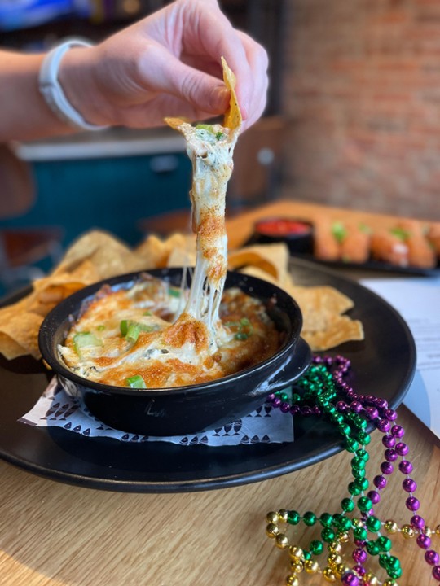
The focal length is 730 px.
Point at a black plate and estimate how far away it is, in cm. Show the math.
Position in the image: (352, 264)
Edge pixels: (246, 242), (438, 274)
Size in the image = √((438 − 246)² + (274 − 242)²) = 195 px
True size ≈ 18.1 cm
Depth = focal length × true size / size in the image = 730 × 18.1 / 195 = 67.8 cm
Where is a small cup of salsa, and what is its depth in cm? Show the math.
Position in the image: (285, 233)
Edge pixels: (254, 227), (312, 238)
Size in the image = √((312 − 254)² + (238 − 227)²) = 59 px
True size ≈ 6.0 cm
Depth = focal length × true size / size in the image = 730 × 6.0 / 59 = 74.2 cm
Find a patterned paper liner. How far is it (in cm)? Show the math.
Position in the image: (219, 436)
Edge pixels: (21, 417), (292, 434)
Size in the image = √((292 − 21)² + (434 − 417)²) = 272 px
True size ≈ 15.8 cm
Depth = focal length × true size / size in the image = 730 × 15.8 / 272 = 42.4 cm
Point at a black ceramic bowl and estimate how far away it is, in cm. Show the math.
Position in the image: (181, 398)
Edge pixels: (59, 378), (310, 356)
Size in the image = √((310 − 59)² + (378 − 356)²) = 252 px
True size ≈ 14.2 cm
Depth = focal length × true size / size in the image = 730 × 14.2 / 252 = 41.1 cm
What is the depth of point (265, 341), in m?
0.46
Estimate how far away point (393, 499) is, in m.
0.41
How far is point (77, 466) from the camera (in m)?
0.40
